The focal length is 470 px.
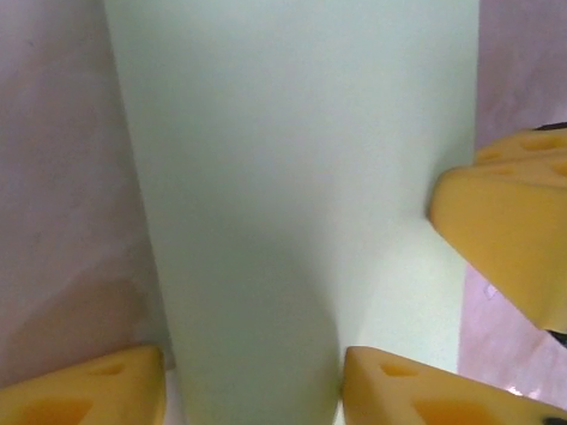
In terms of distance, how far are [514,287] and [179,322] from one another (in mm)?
73

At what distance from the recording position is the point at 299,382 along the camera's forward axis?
0.317 ft

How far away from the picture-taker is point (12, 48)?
0.065 meters

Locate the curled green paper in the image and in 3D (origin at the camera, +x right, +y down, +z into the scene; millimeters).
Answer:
(281, 145), at (-1, -12, 84)

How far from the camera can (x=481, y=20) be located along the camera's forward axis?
0.477 feet

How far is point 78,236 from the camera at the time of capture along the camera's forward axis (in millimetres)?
78

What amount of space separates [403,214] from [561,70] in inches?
4.95

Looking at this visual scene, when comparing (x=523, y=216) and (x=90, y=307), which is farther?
(x=523, y=216)

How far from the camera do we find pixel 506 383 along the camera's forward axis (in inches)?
8.55

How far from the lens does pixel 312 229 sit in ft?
0.303

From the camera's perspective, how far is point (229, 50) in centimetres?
7.4

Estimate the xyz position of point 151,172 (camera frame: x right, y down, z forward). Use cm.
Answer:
(-2.3, -0.7, 8.0)

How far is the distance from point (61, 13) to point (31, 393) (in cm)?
5.8

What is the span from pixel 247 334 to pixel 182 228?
24 millimetres

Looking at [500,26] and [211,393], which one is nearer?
[211,393]

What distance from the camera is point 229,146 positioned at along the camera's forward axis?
0.078 metres

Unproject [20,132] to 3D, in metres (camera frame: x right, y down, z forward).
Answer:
(-0.040, -0.012, 0.068)
